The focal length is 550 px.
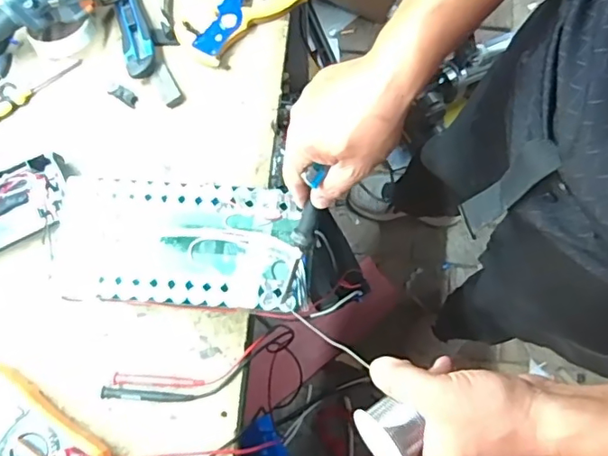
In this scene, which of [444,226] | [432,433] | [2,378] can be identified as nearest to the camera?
[432,433]

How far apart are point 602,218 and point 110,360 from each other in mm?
510

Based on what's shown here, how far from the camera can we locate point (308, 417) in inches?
49.89

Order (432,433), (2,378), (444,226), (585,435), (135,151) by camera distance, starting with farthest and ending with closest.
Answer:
(444,226)
(135,151)
(2,378)
(432,433)
(585,435)

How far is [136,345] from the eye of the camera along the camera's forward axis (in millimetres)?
614

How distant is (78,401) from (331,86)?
1.432ft

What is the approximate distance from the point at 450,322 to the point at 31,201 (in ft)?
3.012

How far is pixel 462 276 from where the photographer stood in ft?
4.374

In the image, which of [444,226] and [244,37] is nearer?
[244,37]

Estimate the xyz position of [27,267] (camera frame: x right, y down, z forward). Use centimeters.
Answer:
(-32.5, 4.6, 64.4)

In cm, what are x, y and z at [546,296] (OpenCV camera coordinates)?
(24.8, 7.1, 56.0)

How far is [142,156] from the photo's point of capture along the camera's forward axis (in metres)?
0.658

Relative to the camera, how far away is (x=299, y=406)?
1.272m

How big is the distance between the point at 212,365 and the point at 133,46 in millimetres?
400

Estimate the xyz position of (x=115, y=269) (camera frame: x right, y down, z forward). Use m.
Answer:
(-0.196, 0.043, 0.569)

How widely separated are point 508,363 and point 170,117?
39.99 inches

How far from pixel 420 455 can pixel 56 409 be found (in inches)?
15.72

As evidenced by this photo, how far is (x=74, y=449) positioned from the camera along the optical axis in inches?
21.52

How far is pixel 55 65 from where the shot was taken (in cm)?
69.8

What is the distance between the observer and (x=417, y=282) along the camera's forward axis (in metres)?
1.337

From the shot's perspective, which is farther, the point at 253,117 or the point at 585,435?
the point at 253,117

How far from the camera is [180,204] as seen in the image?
1.917 ft

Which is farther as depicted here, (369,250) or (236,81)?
(369,250)
